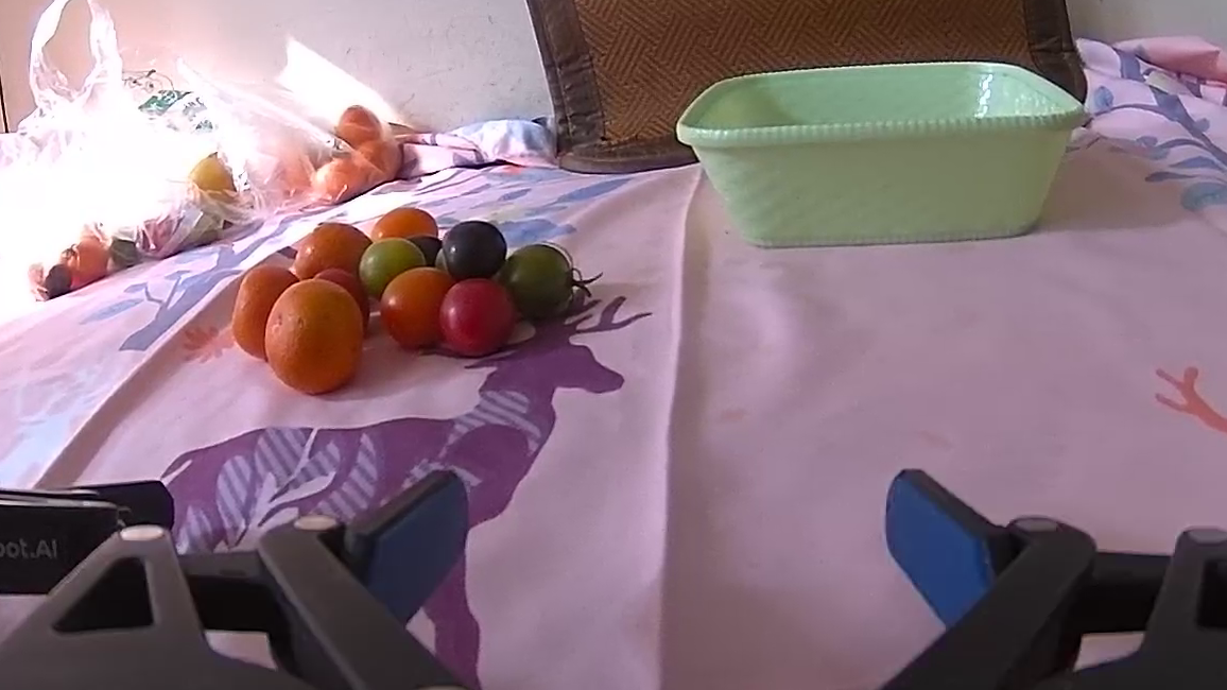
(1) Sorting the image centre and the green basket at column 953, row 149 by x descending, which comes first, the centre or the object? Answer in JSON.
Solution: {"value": "the object"}
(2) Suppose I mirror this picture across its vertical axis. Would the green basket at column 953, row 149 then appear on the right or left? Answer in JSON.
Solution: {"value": "left"}
